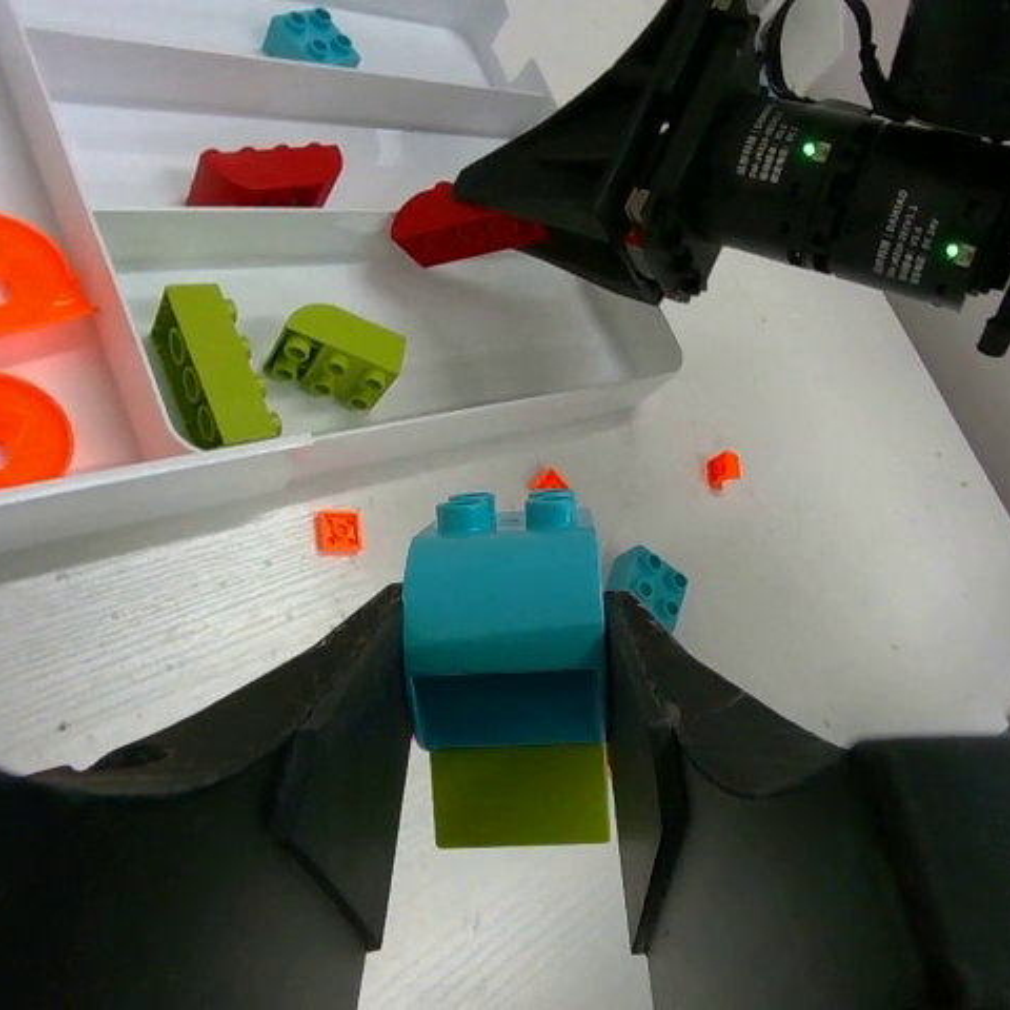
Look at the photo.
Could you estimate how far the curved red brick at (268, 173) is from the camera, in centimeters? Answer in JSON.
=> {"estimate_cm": 33}
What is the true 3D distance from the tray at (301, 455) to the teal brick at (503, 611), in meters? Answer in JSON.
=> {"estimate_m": 0.19}
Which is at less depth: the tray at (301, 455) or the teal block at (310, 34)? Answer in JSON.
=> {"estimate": "tray"}
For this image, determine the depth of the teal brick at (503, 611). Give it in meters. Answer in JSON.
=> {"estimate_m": 0.13}
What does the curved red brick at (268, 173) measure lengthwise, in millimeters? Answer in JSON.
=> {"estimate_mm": 58}
